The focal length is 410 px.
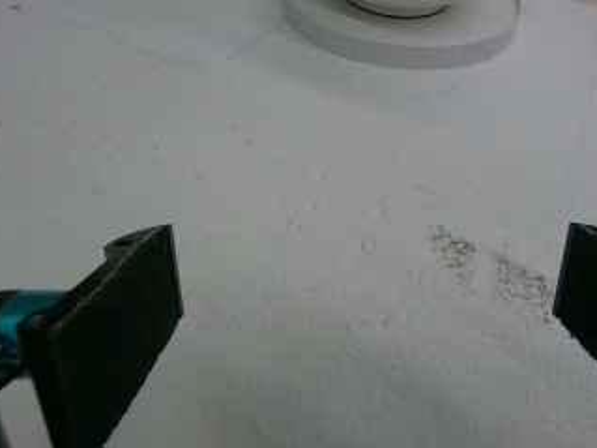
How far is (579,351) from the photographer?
133 millimetres

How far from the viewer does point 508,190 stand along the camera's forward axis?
0.591 ft

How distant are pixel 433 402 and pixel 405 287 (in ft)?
0.13

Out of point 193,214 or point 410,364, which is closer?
point 410,364

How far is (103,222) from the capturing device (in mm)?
168

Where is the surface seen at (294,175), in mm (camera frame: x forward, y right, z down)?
(187, -1, -22)

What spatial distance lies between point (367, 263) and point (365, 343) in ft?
0.11

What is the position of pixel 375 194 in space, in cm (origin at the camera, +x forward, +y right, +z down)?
(17.9, 3.4, -1.3)

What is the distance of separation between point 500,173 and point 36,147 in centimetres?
21.9

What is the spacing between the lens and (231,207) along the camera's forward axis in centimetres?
17.5

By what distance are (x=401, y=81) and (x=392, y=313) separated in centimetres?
15.0

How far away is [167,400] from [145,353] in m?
0.05

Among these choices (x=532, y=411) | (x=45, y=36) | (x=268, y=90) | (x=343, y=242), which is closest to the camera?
(x=532, y=411)

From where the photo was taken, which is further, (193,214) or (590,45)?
(590,45)

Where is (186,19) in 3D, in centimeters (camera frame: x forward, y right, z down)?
(28.2, -7.6, -13.9)

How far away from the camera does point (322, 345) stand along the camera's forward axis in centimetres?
13.6

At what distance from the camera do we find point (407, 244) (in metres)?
0.16

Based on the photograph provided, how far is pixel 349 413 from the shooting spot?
12.3 centimetres

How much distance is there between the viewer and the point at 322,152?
0.644 feet

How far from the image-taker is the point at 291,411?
123 mm

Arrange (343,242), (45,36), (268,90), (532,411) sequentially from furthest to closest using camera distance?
(45,36)
(268,90)
(343,242)
(532,411)

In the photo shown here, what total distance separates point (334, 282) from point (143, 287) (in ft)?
0.27

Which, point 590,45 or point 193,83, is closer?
point 193,83
